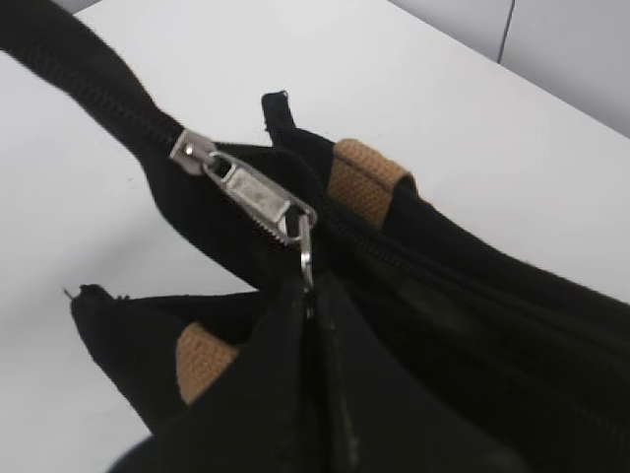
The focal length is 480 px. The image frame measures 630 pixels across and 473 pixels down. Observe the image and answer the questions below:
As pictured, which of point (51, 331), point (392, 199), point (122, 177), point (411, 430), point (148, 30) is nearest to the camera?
point (411, 430)

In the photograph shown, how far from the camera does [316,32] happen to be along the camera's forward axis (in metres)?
0.457

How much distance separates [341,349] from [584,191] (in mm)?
319

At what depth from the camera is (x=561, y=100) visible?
393 mm

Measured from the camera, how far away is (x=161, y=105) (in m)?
0.427

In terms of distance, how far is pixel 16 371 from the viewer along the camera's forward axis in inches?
12.57

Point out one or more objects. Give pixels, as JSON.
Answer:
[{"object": "zipper", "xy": [259, 196]}]

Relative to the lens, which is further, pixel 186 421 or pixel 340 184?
pixel 340 184

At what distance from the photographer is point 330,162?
0.182 m

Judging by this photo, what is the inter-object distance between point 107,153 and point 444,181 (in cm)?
27.5

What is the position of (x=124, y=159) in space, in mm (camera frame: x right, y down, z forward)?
(-159, -49, 401)

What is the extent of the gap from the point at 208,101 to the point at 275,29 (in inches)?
4.13

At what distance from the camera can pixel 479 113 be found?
0.388 m

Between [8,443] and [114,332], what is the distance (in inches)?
8.61

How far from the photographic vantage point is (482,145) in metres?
0.373

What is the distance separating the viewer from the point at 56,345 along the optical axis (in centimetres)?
32.6

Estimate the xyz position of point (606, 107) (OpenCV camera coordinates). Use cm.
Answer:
(22.8, -8.7, 38.4)

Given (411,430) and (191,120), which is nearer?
(411,430)
